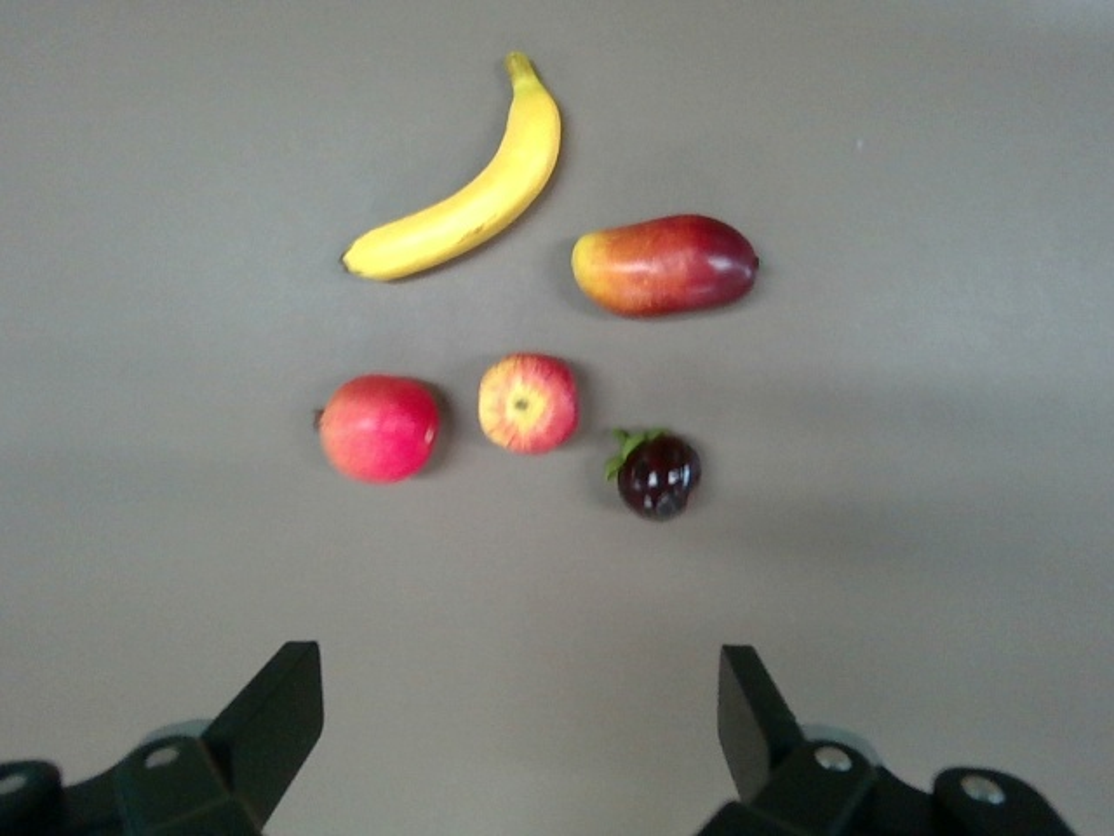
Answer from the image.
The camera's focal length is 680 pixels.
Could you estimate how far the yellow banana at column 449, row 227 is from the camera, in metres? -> 0.454 m
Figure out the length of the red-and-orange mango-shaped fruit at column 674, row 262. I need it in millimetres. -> 116 mm
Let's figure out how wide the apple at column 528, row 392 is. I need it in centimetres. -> 6.5 cm
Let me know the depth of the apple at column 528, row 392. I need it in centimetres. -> 43.8 cm
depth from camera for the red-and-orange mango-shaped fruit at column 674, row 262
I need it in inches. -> 16.8 in
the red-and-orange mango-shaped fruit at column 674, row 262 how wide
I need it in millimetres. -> 60 mm
